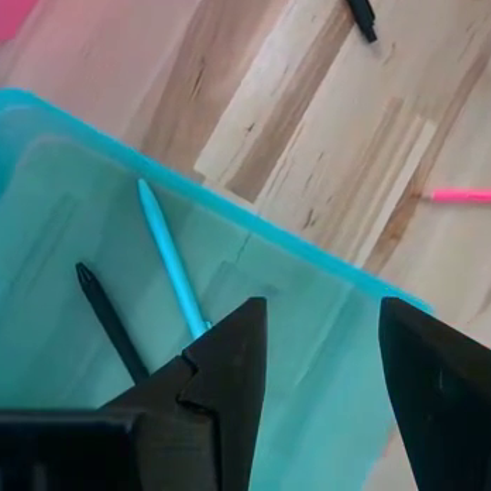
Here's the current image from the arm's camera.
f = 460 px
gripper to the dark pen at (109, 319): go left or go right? Hmm, left.
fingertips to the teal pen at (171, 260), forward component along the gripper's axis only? 158 mm in the pointing direction.
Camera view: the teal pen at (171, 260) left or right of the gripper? Should be left.
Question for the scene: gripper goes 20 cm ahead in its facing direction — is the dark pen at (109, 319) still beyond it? No.
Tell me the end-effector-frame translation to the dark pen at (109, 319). Move the gripper 117 mm to the left, 80 mm down and 141 mm forward.
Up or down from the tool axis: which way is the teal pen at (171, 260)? Go down.
